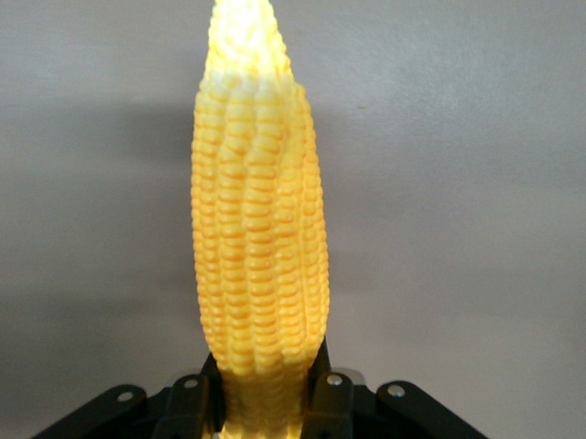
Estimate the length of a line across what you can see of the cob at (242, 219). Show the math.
Real size ≈ 4.2 cm
Edge pixels: (192, 223), (323, 214)
Size in the image = sqrt((323 - 192)^2 + (223 - 214)^2) = 131 px
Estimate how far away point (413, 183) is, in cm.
21.0
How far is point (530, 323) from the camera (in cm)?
23.5
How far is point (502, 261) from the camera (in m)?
0.22
